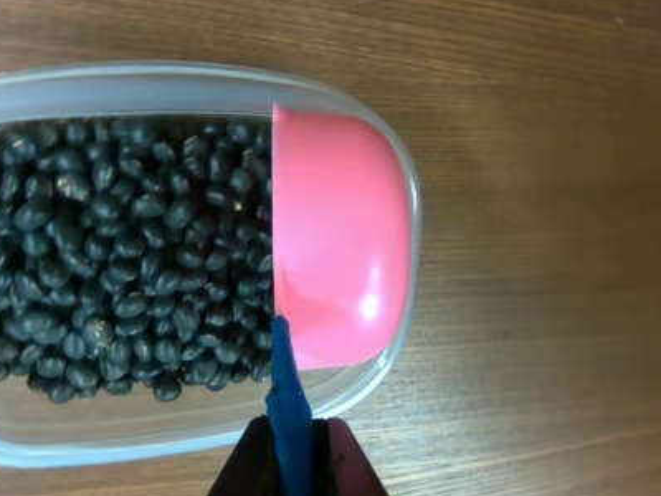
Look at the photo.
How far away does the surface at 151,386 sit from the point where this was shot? about 182 mm
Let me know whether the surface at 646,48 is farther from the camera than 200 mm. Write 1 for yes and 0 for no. 1
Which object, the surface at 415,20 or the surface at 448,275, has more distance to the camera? the surface at 448,275
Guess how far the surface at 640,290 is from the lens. about 338 mm
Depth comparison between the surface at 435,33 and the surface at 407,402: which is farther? the surface at 407,402
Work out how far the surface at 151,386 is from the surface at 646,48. about 291 mm
